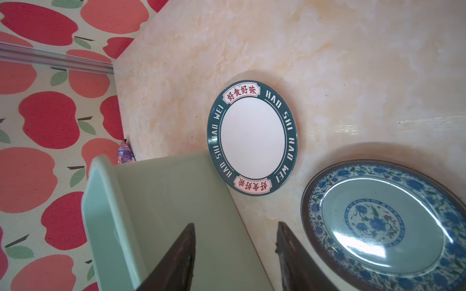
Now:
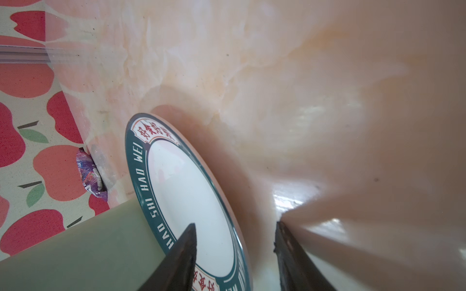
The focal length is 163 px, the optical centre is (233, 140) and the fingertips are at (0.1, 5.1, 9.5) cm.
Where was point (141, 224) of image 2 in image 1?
[202, 165]
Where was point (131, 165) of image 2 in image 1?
[210, 122]
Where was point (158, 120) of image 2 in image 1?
[253, 81]
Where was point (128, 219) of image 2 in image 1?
[188, 162]
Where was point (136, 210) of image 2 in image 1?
[201, 156]
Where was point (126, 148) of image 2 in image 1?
[210, 110]
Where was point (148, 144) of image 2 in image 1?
[229, 104]
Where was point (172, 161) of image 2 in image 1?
[245, 111]
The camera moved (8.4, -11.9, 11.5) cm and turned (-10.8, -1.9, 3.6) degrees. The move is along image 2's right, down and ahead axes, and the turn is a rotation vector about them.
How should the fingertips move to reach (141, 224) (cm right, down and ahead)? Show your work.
Match in image 1: (202, 165)
Lens distortion: small
Corrected for the turn = (202, 165) rotated by (10.8, 1.9, -3.6) degrees = (209, 136)
Parallax in y = 136 − 224 = -88 px
Pixels from centre = 136 − 140 = -4 px
Depth = (focal length × move down − pixels from centre × move ahead) ÷ parallax = (163 × (-11.9) − (-4) × 11.5) ÷ (-88) = (-1939.7 − (-46)) ÷ (-88) = -1893.7 ÷ (-88) = 21.5 cm
Right of the camera ≈ -12.2 cm
Down from the camera ≈ 10.3 cm
From the fingertips = (right, down, depth) − fingertips = (-12.2, 10.3, 21.5) − (0.1, 5.1, 9.5) = (-12.3, 5.2, 12.0) cm
Between the fingers? no
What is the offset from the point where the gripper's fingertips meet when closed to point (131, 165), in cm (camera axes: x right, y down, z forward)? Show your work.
Match in image 1: (210, 122)
Lens distortion: small
Corrected for the turn = (210, 122) rotated by (10.8, 1.9, -3.6) degrees = (213, 91)
Parallax in x = 213 − 131 = 82 px
Pixels from centre = 213 − 233 = -20 px
Depth = (focal length × move right − pixels from centre × move ahead) ÷ parallax = (163 × 8.4 − (-20) × 11.5) ÷ 82 = (1369.2 − (-230)) ÷ 82 = 1599.2 ÷ 82 = 19.5 cm
Right of the camera ≈ -12.2 cm
Down from the camera ≈ 2.8 cm
From the fingertips = (right, down, depth) − fingertips = (-12.2, 2.8, 19.5) − (0.1, 5.1, 9.5) = (-12.3, -2.3, 10.0) cm
Between the fingers? no
